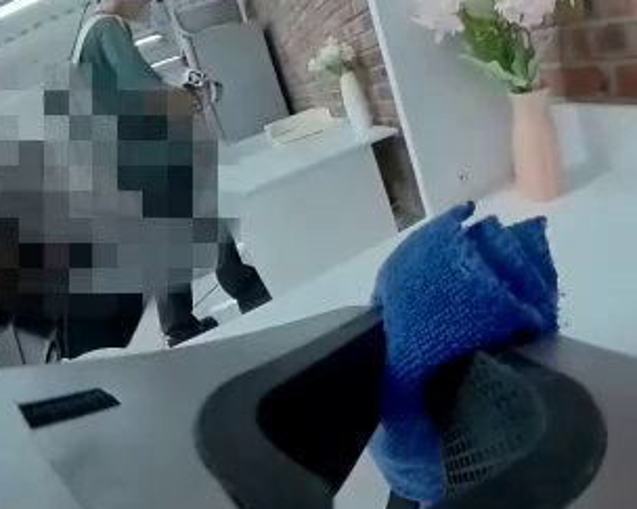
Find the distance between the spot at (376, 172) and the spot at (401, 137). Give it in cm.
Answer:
14.9 cm
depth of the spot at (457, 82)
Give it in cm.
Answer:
30.0 cm
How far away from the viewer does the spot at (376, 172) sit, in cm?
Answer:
95.0 cm
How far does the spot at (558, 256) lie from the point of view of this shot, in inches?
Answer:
9.2 in
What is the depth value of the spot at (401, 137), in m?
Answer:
0.944 m
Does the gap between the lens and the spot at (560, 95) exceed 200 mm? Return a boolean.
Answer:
true
